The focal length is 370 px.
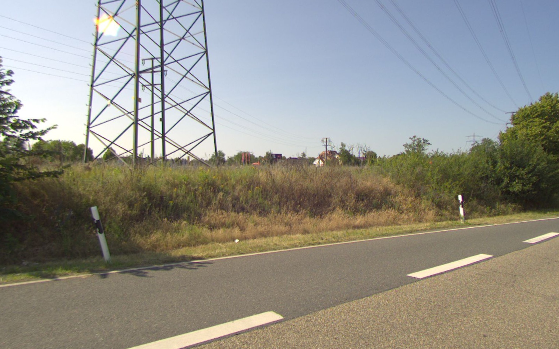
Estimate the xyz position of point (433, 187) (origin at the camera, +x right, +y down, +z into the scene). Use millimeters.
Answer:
(8255, 672, 19861)

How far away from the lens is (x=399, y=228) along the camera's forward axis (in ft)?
41.0

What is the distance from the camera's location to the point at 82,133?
24.2 metres

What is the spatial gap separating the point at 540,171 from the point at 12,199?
24822 mm

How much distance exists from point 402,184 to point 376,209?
330 centimetres

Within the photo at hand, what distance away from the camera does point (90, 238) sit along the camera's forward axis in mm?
8479

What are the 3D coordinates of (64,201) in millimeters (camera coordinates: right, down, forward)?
(-5571, 673, 9314)

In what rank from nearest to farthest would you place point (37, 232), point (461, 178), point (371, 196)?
point (37, 232) < point (371, 196) < point (461, 178)

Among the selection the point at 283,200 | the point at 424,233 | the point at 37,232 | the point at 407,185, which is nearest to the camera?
the point at 37,232

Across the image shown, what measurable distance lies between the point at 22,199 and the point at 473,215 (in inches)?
713

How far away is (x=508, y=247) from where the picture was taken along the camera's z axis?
8.95 metres

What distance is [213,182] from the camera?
501 inches

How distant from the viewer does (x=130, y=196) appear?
10293mm

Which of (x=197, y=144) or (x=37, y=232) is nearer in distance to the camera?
(x=37, y=232)

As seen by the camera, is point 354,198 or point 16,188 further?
point 354,198

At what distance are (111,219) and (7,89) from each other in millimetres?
3902

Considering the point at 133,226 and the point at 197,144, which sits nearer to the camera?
the point at 133,226

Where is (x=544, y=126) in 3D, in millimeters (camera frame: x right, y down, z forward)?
(19811, -3474, 28086)

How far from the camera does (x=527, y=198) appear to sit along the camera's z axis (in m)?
21.7

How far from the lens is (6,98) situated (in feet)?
28.0

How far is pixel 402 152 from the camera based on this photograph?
22179 millimetres

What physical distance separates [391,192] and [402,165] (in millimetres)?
2556

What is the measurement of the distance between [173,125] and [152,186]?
1817 centimetres
